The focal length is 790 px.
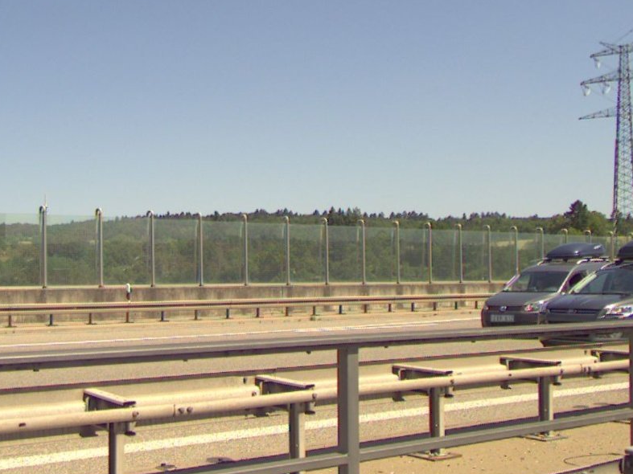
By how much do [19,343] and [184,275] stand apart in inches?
474

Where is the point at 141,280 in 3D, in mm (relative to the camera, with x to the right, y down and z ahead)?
(-5875, 1430, 26331)

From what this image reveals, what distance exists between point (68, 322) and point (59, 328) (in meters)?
1.72

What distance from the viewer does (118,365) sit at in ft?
39.7

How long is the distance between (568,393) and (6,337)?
13.0 meters

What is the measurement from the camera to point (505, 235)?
132 feet

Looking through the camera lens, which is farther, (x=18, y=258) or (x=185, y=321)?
(x=18, y=258)

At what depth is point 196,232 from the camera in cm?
2788

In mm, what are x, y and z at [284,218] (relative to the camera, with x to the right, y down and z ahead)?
(-1295, -683, 30716)

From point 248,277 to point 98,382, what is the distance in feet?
63.5

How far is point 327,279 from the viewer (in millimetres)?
31960

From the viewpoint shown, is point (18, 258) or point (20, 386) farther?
point (18, 258)

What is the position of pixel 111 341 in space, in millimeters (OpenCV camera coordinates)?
(-4471, 2204, 16953)

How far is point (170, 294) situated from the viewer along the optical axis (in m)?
26.9

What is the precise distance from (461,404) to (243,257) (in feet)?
68.6

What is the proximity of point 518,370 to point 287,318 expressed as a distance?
1953 cm

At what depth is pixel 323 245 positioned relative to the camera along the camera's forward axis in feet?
105

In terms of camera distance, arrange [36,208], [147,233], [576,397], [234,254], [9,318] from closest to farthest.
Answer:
1. [576,397]
2. [9,318]
3. [36,208]
4. [147,233]
5. [234,254]

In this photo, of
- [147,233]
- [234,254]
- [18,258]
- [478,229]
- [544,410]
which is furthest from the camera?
[18,258]

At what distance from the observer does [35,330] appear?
20.0 meters

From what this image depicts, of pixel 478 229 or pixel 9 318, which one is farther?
pixel 478 229

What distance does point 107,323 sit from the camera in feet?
76.1

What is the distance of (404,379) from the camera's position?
18.9 ft
